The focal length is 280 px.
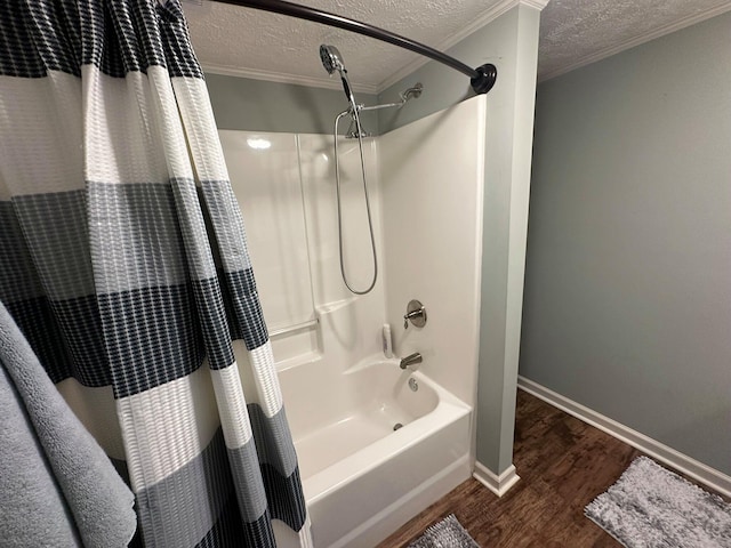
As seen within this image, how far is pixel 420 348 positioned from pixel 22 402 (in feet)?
5.19

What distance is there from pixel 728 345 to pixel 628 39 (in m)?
1.49

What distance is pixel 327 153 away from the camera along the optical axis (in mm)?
1648

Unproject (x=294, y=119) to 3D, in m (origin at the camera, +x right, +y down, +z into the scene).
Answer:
(-0.40, -0.86, 1.54)

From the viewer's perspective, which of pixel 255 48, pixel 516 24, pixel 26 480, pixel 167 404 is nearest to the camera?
pixel 26 480

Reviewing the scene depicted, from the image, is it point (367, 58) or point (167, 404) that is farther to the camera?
point (367, 58)

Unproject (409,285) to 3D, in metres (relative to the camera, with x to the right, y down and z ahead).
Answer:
(0.27, 0.07, 1.72)

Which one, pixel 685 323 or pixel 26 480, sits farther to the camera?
pixel 685 323

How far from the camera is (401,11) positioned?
103cm

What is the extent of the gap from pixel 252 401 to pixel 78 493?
32 cm

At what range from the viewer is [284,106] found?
1512mm

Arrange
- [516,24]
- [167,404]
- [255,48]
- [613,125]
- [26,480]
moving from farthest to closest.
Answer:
1. [613,125]
2. [255,48]
3. [516,24]
4. [167,404]
5. [26,480]

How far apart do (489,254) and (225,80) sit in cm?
153

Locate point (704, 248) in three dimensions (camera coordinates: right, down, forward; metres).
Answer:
(1.56, -0.12, 1.27)

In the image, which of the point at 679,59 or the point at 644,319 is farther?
the point at 644,319

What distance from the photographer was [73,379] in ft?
1.83

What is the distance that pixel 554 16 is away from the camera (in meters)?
1.13

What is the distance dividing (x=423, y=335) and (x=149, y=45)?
1.59 metres

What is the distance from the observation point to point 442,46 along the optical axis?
127 cm

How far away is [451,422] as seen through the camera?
1.34 metres

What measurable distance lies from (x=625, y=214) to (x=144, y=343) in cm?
211

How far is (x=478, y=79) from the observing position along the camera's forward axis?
112 cm

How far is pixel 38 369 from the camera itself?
38 cm
